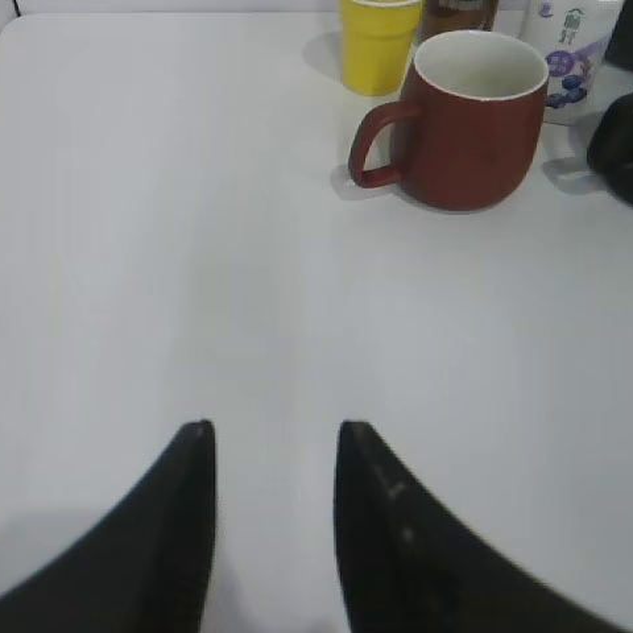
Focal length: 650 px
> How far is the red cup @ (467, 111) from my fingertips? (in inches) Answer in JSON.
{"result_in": 11.9}
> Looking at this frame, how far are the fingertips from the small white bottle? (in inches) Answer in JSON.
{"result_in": 16.6}
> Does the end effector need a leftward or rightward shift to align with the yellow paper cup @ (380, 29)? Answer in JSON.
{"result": "right"}
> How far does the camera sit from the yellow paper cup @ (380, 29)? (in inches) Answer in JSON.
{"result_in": 18.3}
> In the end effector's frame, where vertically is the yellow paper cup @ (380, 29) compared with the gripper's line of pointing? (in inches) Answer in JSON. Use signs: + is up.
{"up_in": 3.4}
